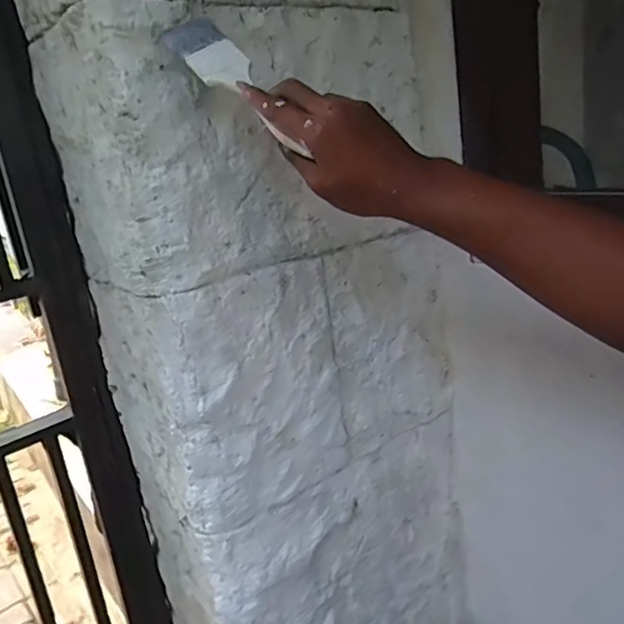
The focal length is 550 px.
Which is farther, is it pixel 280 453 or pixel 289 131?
pixel 280 453

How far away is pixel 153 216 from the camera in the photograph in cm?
55.7

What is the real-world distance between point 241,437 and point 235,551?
151mm

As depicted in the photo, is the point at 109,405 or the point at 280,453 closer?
the point at 280,453

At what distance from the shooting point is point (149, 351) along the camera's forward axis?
65.2cm

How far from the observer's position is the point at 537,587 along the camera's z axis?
884 mm

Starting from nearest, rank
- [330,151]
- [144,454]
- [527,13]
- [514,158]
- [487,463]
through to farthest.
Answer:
[330,151] < [527,13] < [514,158] < [144,454] < [487,463]

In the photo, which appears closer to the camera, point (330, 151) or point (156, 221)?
point (330, 151)

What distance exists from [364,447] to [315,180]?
0.45 metres

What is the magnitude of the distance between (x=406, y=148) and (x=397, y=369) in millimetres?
411

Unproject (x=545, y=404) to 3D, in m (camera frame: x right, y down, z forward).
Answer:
(0.323, 0.128, 0.777)

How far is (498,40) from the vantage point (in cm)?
64.8

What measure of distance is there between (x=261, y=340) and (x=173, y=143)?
24.1 cm

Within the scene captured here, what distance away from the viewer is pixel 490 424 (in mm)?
854

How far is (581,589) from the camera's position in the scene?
839 millimetres

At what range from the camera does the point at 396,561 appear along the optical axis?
34.63 inches

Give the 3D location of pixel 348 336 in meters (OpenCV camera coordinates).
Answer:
(0.048, 0.032, 0.740)

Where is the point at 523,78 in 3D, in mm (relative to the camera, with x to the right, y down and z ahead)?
(249, -275, 635)

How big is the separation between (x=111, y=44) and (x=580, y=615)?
3.200 ft

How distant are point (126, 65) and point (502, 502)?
2.638 feet

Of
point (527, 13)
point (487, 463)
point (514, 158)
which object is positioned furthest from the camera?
point (487, 463)

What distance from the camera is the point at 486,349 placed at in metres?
0.80

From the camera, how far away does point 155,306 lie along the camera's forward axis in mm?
591
